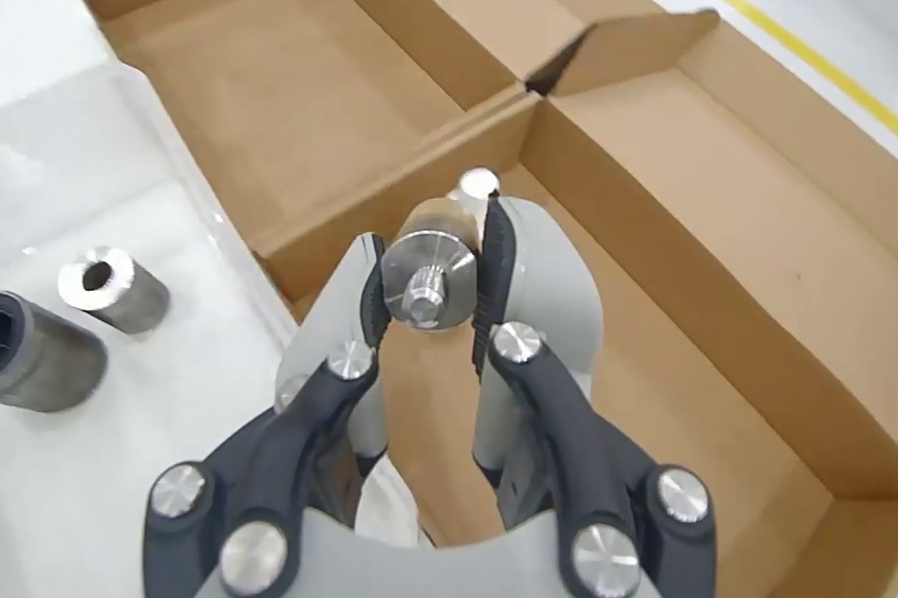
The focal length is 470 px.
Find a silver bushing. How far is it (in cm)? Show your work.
Pixel: (113, 295)
Endpoints: (69, 264), (166, 313)
Span in pixels = √((166 − 69)² + (313 − 264)²) = 109 px
True span ≈ 5.9 cm
Depth = focal length × true span ÷ span in pixels = 470 × 5.9 ÷ 109 = 25.4 cm
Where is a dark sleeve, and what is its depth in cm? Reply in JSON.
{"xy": [18, 366], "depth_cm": 21.5}
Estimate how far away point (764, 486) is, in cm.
27.5
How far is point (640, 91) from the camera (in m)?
0.37
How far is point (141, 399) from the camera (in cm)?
27.5
